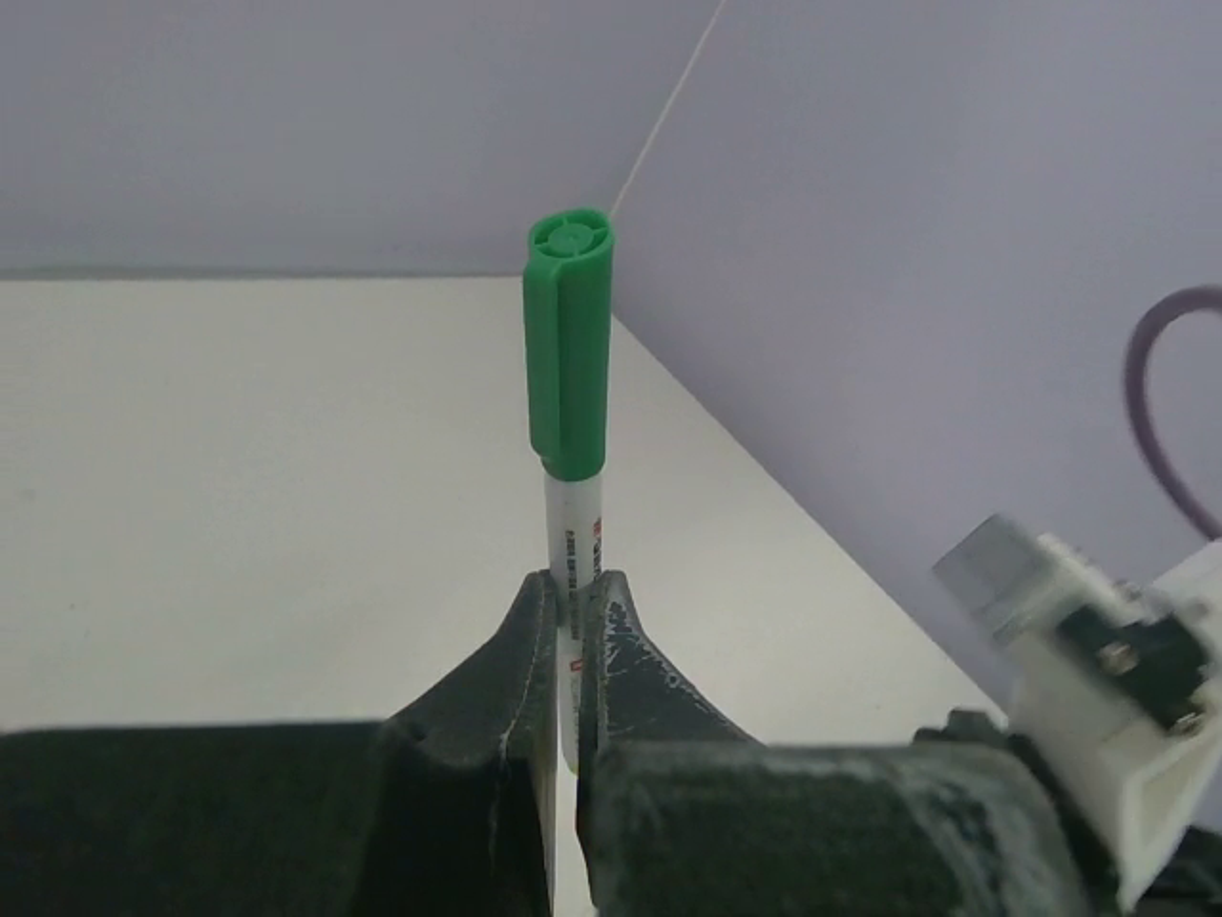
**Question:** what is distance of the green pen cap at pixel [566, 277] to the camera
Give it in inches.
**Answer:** ~4.3 in.

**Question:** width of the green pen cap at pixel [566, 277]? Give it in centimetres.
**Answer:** ~1.3 cm.

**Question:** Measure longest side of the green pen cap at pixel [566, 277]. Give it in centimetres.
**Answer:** ~4.5 cm.

